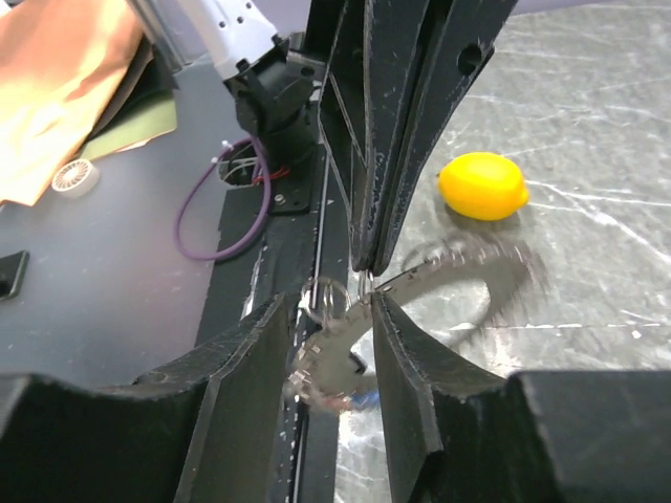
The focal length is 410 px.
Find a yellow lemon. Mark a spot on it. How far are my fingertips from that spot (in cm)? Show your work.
Where the fingertips would meet: pixel (328, 300), depth ≈ 14.9 cm
Yellow lemon: pixel (483, 186), depth ≈ 39.7 cm
Forward = object depth - fingertip depth = 39.7 - 14.9 = 24.8 cm
Right of the fingertips ≈ 14.1 cm
Down from the fingertips ≈ -8.0 cm
Total distance = sqrt(forward^2 + right^2 + down^2) = sqrt(24.8^2 + 14.1^2 + (-8.0)^2) = 29.6 cm
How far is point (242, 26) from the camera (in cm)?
39.8
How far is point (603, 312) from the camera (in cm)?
36.2
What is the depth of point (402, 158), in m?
0.140
